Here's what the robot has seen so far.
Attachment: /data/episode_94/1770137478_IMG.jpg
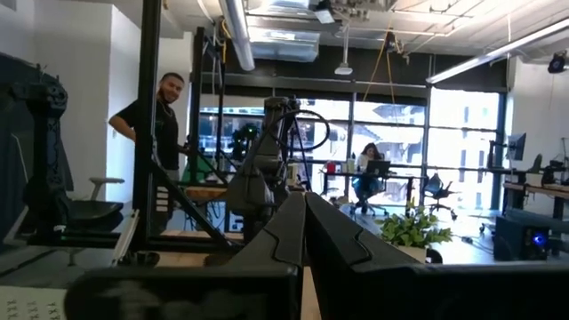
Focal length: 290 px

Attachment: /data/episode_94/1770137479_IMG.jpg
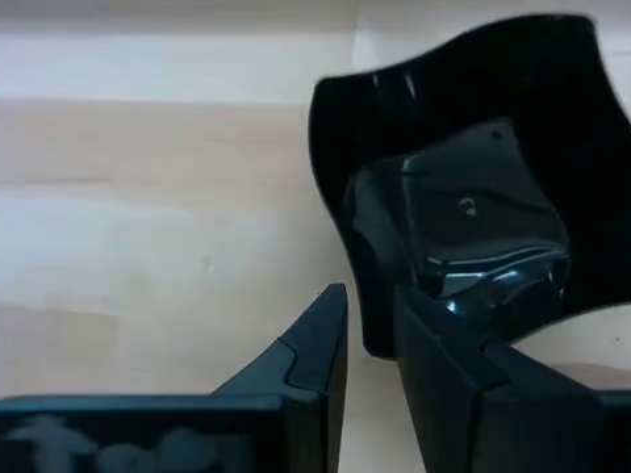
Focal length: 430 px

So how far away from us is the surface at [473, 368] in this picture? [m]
around 0.07 m

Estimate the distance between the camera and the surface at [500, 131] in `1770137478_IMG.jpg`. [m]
around 4.72 m

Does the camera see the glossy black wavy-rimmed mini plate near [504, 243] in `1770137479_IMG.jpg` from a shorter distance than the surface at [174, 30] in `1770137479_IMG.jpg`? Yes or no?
yes

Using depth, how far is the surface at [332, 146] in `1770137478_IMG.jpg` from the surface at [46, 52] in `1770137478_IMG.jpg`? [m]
around 4.00 m

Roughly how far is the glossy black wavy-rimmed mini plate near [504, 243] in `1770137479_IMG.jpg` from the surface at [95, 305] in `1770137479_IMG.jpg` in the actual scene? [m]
around 0.15 m

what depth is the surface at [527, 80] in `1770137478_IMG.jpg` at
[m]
around 4.51 m

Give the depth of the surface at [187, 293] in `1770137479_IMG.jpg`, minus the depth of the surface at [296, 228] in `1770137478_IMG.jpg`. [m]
0.08 m

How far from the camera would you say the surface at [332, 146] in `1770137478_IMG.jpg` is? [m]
around 4.71 m

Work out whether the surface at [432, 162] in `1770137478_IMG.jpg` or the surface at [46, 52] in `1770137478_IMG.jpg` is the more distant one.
the surface at [432, 162] in `1770137478_IMG.jpg`

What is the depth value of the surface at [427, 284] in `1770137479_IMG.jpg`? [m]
around 0.13 m

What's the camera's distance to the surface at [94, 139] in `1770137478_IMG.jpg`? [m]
around 3.48 m

